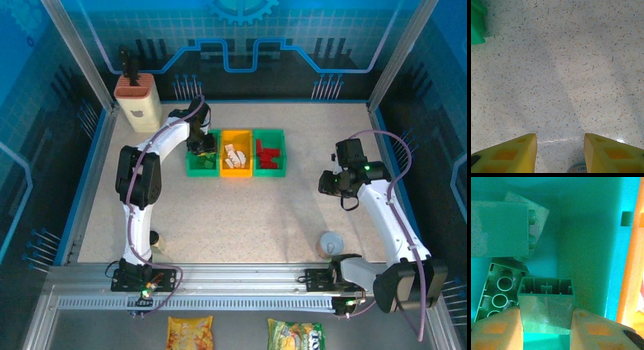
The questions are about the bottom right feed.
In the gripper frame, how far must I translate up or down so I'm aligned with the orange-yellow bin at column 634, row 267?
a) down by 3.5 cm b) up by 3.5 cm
b) up by 3.5 cm
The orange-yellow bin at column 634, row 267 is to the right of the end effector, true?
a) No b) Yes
b) Yes
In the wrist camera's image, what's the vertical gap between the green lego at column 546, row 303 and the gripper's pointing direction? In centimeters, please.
Up by 1.8 cm
